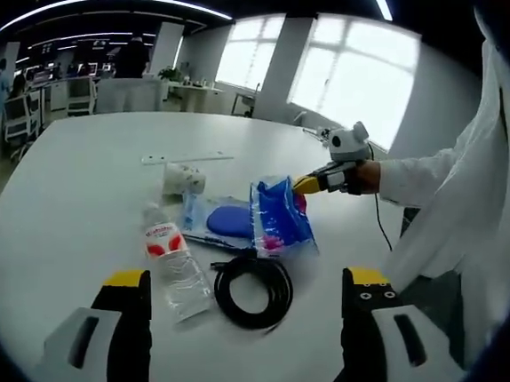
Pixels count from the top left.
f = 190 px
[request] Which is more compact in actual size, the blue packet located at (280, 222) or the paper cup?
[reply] the paper cup
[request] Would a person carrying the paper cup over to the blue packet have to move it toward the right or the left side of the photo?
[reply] right
